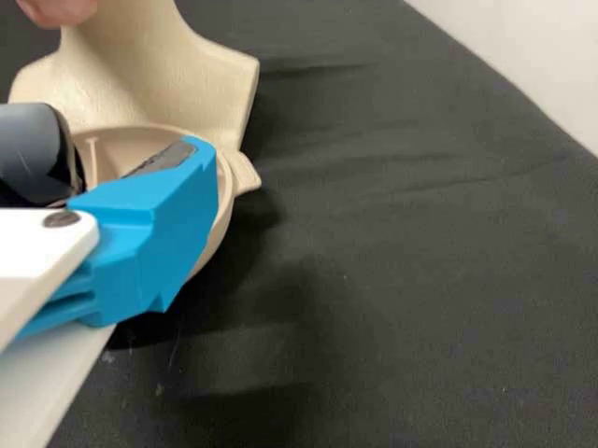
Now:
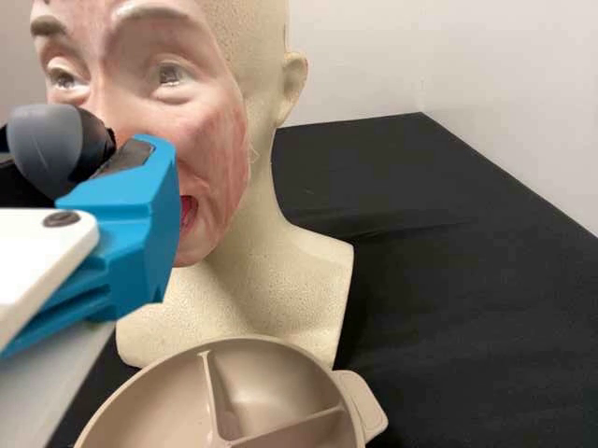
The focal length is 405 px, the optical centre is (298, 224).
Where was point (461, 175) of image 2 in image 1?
[389, 25]
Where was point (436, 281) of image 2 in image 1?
[343, 106]
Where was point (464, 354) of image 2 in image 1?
[354, 156]
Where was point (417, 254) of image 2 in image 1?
[331, 86]
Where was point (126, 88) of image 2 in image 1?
out of view
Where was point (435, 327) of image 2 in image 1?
[333, 138]
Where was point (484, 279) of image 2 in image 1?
[387, 105]
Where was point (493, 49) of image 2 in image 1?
out of view
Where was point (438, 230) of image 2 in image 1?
[356, 67]
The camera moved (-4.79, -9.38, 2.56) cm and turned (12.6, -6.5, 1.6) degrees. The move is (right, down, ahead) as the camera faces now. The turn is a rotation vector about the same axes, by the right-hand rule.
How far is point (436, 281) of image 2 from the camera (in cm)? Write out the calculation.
Match in image 1: (343, 106)
Lens distortion: small
Corrected for the turn = (343, 106) rotated by (-12.6, 6.5, -1.6) degrees = (386, 195)
Disparity in y = 195 - 281 = -86 px
Pixels from centre = 195 - 224 = -29 px
Depth = (focal length · move down - pixels from centre · move ahead) / disparity = (405 · (-9.38) - (-29) · 2.56) / (-86) = (-3798.9 - (-74.24)) / (-86) = -3724.66 / (-86) = 43.3 cm
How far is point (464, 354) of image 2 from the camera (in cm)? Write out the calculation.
Match in image 1: (354, 156)
Lens distortion: small
Corrected for the turn = (354, 156) rotated by (-12.6, 6.5, -1.6) degrees = (400, 243)
Disparity in y = 243 - 354 = -111 px
Pixels from centre = 243 - 224 = 19 px
Depth = (focal length · move down - pixels from centre · move ahead) / disparity = (405 · (-9.38) - 19 · 2.56) / (-111) = (-3798.9 - 48.64) / (-111) = -3847.54 / (-111) = 34.7 cm
